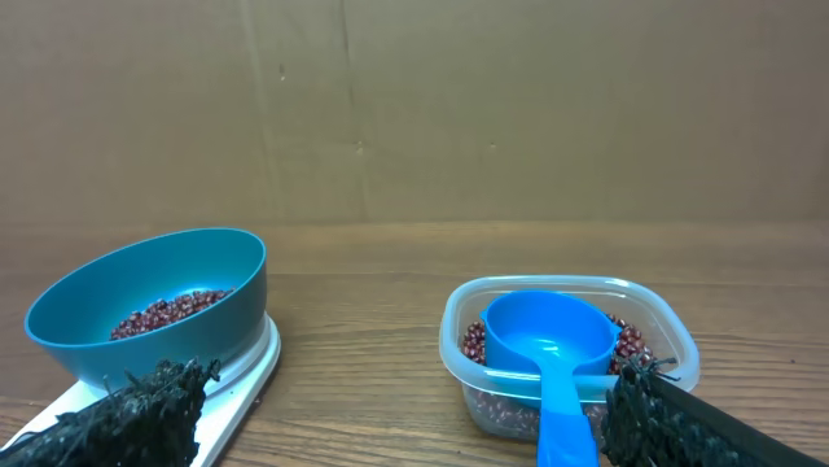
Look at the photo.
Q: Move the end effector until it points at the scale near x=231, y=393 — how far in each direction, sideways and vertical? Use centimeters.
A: 13.9 cm to the left and 17.5 cm down should do it.
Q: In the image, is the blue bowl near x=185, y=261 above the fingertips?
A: Yes.
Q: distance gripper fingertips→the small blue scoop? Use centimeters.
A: Distance is 24.7 cm.
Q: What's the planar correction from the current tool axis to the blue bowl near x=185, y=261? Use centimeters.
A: To line the gripper up with the blue bowl near x=185, y=261 in its own frame, it should move 22.2 cm to the left and 12.5 cm down.
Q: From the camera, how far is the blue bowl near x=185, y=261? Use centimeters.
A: Somewhere near 40.9 cm.
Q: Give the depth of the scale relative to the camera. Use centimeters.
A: The depth is 32.0 cm.
